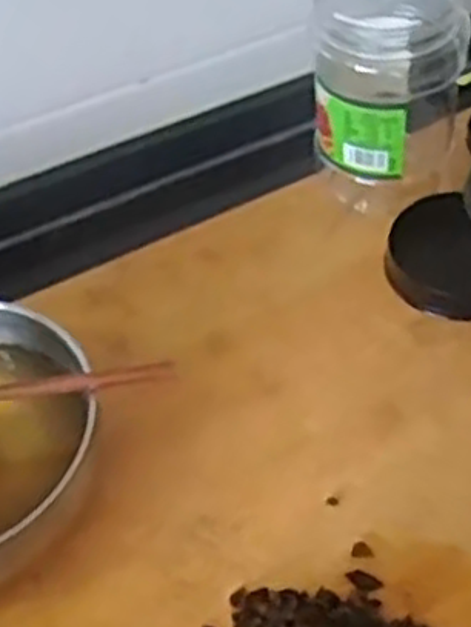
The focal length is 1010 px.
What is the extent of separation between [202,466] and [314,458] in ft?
0.198

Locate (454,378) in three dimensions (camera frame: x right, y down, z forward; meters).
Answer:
(0.123, 0.037, 0.568)

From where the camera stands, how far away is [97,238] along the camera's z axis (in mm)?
743

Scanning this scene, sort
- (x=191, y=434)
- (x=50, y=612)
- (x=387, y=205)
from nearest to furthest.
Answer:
(x=50, y=612)
(x=191, y=434)
(x=387, y=205)

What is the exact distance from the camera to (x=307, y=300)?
61.7 centimetres

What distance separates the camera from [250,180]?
73.1 cm

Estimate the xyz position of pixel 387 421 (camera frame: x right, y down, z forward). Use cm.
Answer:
(8.3, 5.9, 55.6)

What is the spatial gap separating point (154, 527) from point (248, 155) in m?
0.295

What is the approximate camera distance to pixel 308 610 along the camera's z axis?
48.4cm

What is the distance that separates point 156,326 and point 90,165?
0.149m

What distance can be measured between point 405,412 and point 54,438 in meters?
0.191

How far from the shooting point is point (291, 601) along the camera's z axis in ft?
1.616

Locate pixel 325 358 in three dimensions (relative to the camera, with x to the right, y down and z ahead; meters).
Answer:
(0.052, 0.026, 0.583)

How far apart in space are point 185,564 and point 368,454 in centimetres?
11.2

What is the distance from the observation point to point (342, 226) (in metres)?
0.652

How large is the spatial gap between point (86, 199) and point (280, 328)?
0.195m

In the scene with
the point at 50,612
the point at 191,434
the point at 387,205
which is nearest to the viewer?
the point at 50,612

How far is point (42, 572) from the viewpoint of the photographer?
0.513 m

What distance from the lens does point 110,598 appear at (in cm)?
51.1

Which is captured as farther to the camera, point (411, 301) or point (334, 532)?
point (411, 301)

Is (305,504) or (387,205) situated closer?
(305,504)

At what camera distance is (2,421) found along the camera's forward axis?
1.803 feet

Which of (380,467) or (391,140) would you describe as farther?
(391,140)
